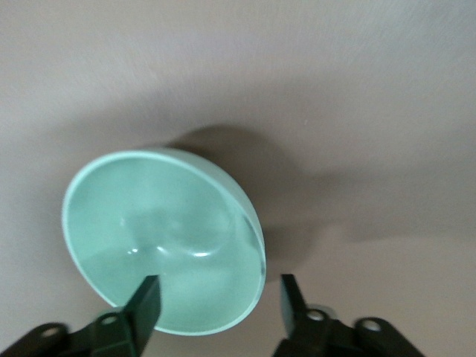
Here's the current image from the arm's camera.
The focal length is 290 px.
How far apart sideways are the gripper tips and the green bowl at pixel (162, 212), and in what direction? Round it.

For the green bowl at pixel (162, 212): 2 inches left.

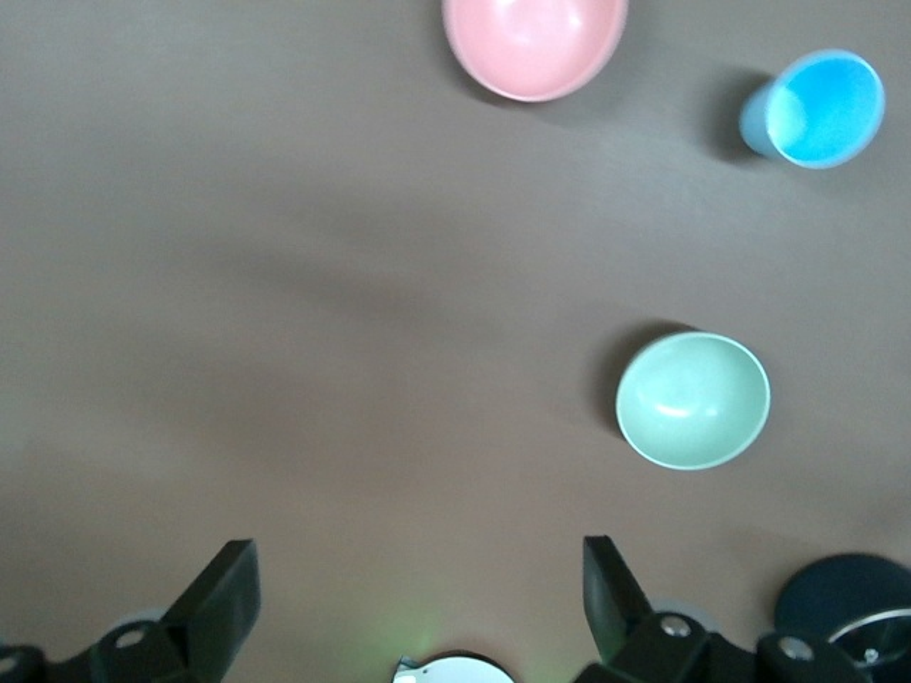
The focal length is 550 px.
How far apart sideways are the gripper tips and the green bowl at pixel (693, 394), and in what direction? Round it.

For the green bowl at pixel (693, 394): 10 inches right.

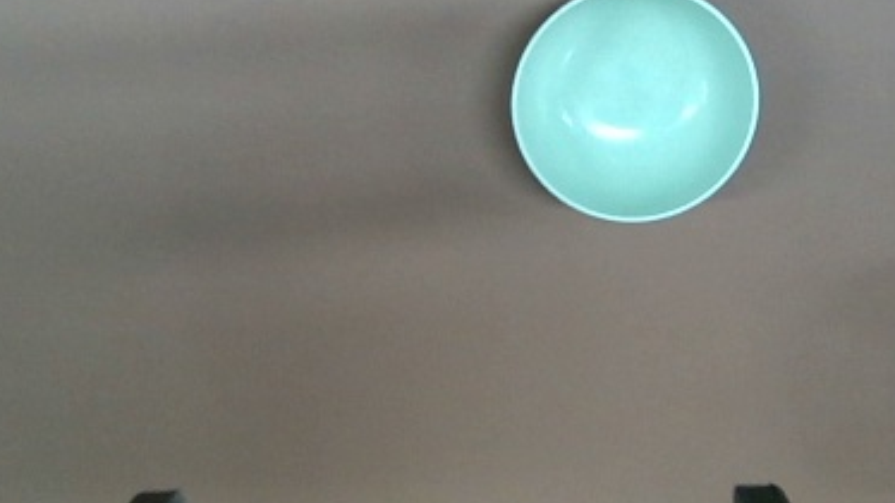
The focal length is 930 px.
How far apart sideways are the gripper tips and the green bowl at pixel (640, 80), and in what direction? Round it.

For the green bowl at pixel (640, 80): 3 inches right.

